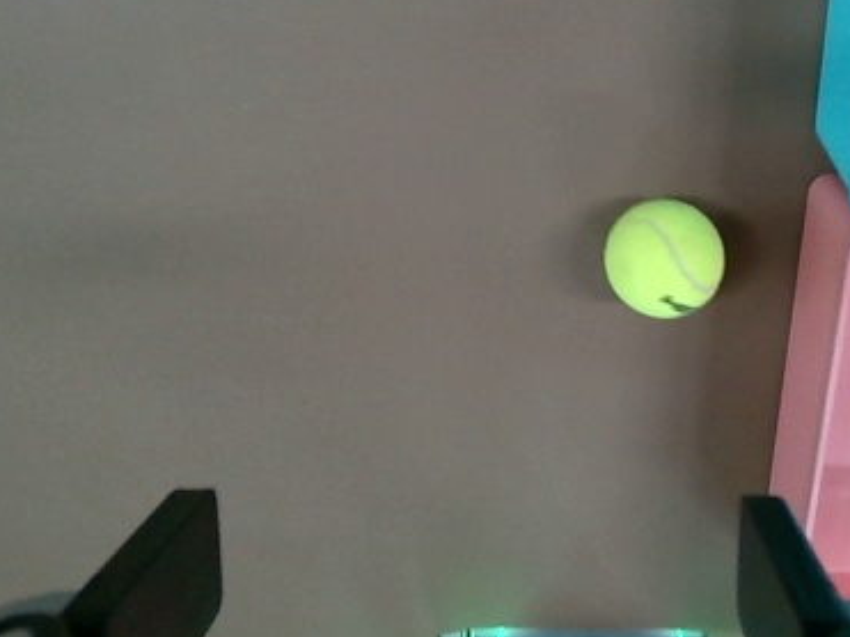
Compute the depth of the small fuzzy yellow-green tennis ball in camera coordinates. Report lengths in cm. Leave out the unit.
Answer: 48.4
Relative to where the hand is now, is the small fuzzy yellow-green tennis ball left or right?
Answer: right
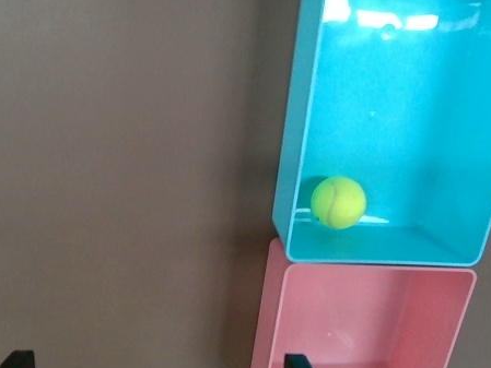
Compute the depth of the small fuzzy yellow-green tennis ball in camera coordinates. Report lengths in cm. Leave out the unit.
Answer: 50.7
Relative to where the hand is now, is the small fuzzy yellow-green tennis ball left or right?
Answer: right
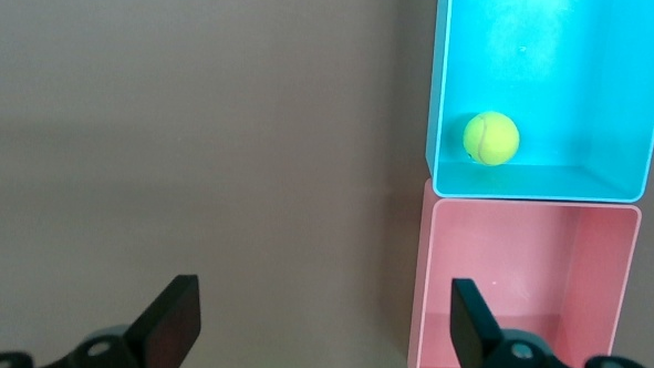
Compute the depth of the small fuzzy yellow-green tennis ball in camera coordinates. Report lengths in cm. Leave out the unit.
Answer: 50.0
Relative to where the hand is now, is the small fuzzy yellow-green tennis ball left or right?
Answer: right
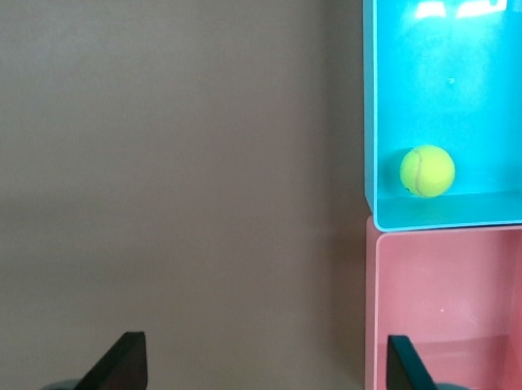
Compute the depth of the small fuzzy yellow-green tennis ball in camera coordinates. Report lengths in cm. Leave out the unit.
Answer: 48.9
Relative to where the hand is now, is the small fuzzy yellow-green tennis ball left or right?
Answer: right
